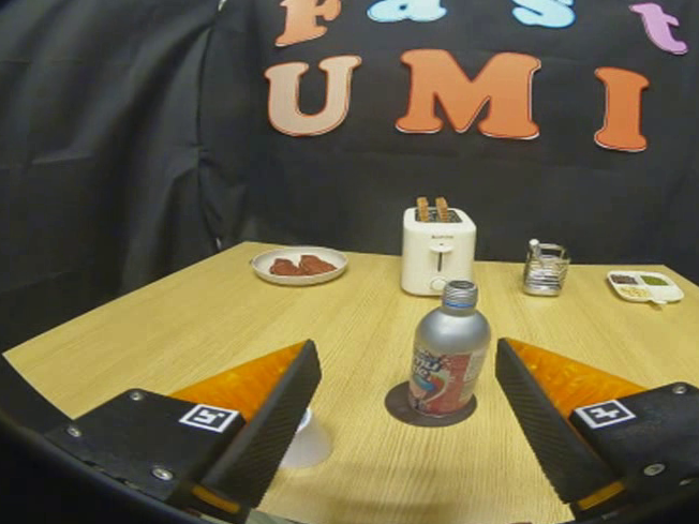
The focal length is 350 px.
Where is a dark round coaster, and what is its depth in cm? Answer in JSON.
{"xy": [399, 398], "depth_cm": 37.6}
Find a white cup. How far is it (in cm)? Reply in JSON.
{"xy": [308, 449], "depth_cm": 23.0}
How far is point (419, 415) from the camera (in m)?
0.344
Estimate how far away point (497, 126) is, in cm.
82.7
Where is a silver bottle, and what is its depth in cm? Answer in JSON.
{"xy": [451, 331], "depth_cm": 29.4}
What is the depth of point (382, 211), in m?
0.945
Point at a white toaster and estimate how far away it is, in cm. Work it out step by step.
Position in the image: (436, 240)
Opposite edges: (402, 251), (474, 251)
Span in the image = 474 − 402 = 72 px
Actual span ≈ 13.8 cm
Depth = focal length × actual span ÷ span in the image = 350 × 13.8 ÷ 72 = 67.1 cm
